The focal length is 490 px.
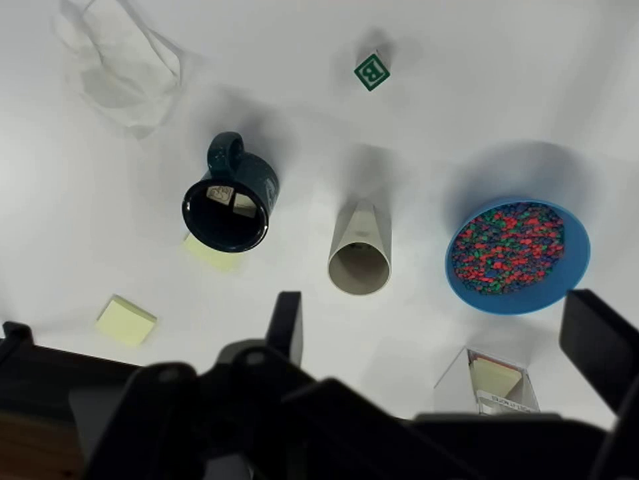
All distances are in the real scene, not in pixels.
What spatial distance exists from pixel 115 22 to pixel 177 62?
78 millimetres

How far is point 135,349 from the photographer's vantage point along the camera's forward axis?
0.882 meters

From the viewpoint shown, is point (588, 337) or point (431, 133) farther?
point (431, 133)

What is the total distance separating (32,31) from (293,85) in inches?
12.61

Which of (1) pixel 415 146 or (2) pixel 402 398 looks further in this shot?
(2) pixel 402 398

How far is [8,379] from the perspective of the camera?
2.382 m

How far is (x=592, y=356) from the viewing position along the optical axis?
0.137 metres

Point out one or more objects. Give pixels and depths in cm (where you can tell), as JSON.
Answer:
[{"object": "blue bowl", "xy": [569, 256], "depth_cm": 60.8}, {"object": "dark green mug", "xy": [260, 176], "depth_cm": 60.0}, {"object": "cream mug", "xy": [361, 267], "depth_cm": 65.8}, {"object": "small block", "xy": [219, 194]}, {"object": "letter block", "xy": [373, 72], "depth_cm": 54.2}, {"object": "crumpled tissue", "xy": [124, 71], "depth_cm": 60.9}]

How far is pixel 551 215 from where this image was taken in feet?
1.965

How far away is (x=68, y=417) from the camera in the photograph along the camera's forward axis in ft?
8.108

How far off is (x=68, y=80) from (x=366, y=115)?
1.239ft

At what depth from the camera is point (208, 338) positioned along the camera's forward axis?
0.840 metres

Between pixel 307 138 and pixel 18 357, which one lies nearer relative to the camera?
pixel 307 138

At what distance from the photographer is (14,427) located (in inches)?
97.73

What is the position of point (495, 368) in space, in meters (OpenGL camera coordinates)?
(0.272, -0.198, -0.741)

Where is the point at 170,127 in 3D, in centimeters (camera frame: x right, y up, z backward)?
(-19.2, 14.5, -64.4)

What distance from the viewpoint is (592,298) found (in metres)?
0.144

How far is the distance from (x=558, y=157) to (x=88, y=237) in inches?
26.63
